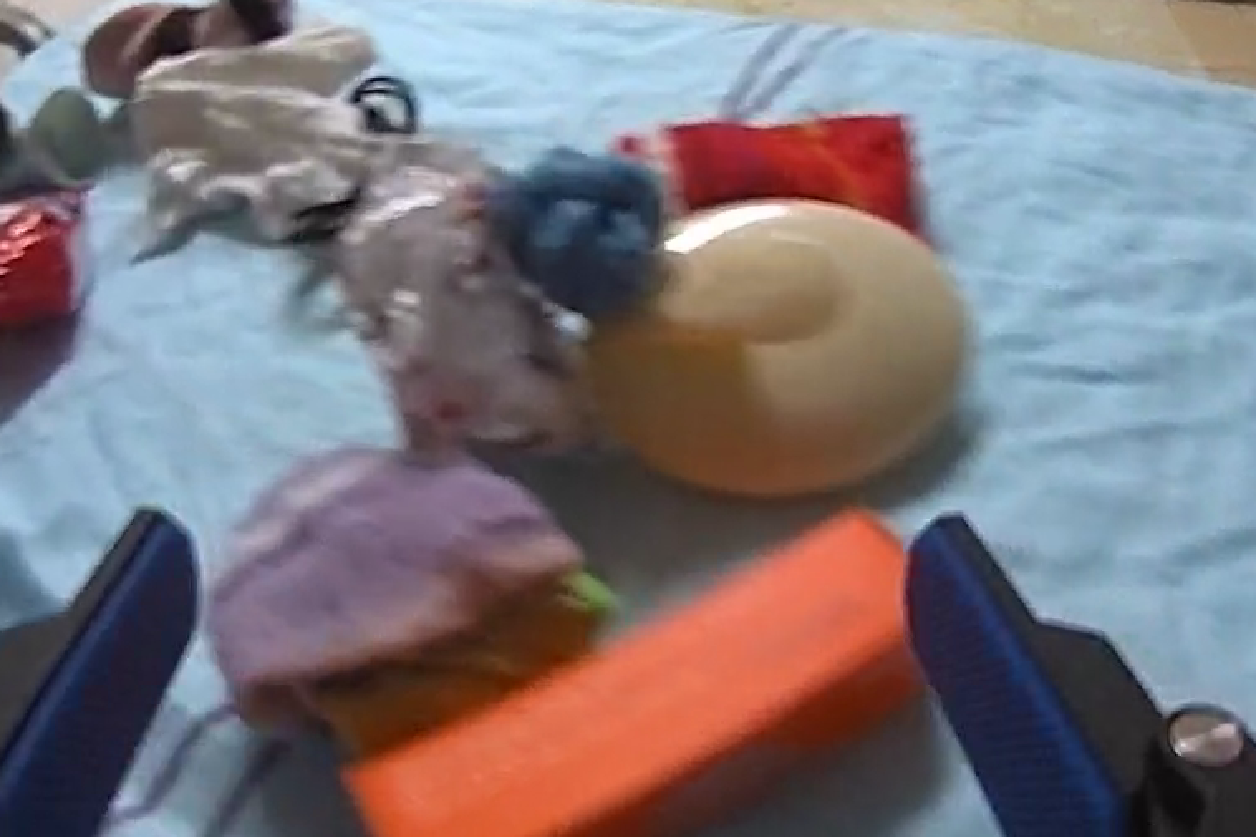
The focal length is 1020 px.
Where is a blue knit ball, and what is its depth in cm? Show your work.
Pixel: (582, 217)
Opposite edges: (494, 227), (657, 239)
Span in the image = √((657 − 494)² + (239 − 227)²) = 163 px
True span ≈ 2.9 cm
Depth = focal length × true span ÷ span in the image = 1020 × 2.9 ÷ 163 = 18.1 cm
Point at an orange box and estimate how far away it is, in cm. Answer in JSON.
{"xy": [517, 807], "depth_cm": 12.4}
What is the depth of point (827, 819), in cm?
13.8
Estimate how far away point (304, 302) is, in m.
0.25
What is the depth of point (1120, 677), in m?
0.08
